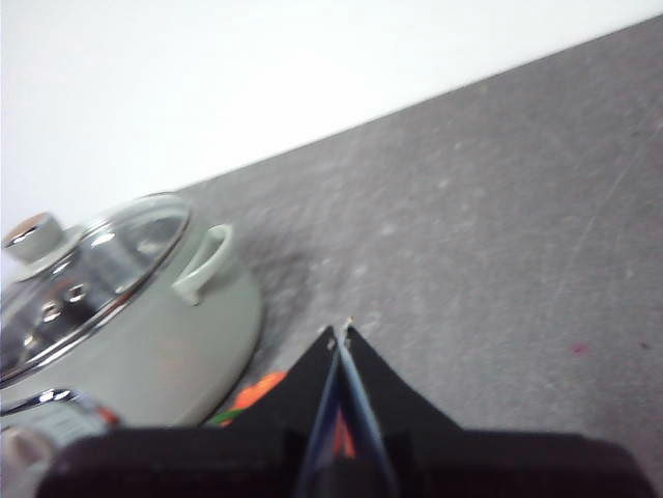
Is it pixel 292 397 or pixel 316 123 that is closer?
pixel 292 397

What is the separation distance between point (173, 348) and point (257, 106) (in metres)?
0.574

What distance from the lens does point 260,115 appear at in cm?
83.5

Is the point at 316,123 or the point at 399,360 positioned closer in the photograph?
the point at 399,360

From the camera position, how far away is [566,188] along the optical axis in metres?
0.428

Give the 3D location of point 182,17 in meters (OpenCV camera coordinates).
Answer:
(-0.244, -0.357, 0.728)

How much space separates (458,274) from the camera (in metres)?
0.404

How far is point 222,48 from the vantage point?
0.756 meters

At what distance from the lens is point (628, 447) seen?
0.811 ft

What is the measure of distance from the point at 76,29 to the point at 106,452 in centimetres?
89.5

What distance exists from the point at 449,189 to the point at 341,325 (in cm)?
20.3

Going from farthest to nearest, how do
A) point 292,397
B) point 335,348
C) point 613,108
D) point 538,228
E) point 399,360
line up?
1. point 613,108
2. point 538,228
3. point 399,360
4. point 335,348
5. point 292,397

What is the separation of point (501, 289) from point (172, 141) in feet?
2.404

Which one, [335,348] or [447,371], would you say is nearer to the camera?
[335,348]

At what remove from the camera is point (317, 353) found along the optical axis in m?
0.109

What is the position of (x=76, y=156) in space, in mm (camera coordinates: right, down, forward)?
(-526, -182, 936)

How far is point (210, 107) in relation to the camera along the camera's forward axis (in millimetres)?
837

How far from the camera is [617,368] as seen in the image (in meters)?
0.282

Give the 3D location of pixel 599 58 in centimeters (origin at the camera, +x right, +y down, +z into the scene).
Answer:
(32.8, -23.9, 59.3)

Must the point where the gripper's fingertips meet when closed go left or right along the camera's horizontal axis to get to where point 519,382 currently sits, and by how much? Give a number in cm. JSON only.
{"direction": "right", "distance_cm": 11.6}

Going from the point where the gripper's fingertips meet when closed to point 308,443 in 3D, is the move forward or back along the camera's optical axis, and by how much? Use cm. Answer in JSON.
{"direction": "back", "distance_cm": 5.7}

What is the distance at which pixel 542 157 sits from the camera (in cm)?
48.3

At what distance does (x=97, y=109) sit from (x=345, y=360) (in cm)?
91.9

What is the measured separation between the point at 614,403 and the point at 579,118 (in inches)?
13.56

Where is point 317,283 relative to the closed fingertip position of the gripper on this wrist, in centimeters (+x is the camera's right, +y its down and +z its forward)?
(-2.3, 1.2, 35.2)

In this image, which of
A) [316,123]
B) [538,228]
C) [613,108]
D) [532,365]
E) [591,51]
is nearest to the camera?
[532,365]

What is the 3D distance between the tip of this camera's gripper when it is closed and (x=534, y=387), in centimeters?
21.2
